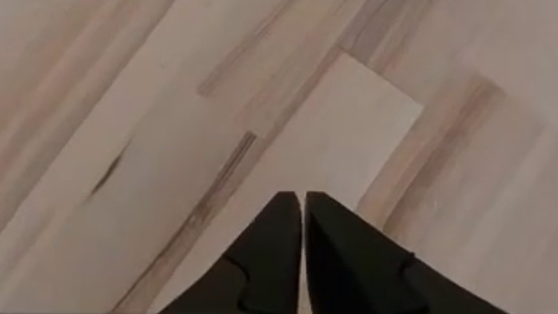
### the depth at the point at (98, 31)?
I'd estimate 222 millimetres.

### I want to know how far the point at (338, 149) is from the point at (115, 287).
109 millimetres

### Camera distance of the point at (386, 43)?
224 millimetres, roughly.

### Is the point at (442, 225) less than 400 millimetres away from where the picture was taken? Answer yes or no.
Yes.

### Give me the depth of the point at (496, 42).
225 millimetres.

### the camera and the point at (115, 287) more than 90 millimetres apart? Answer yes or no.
Yes.

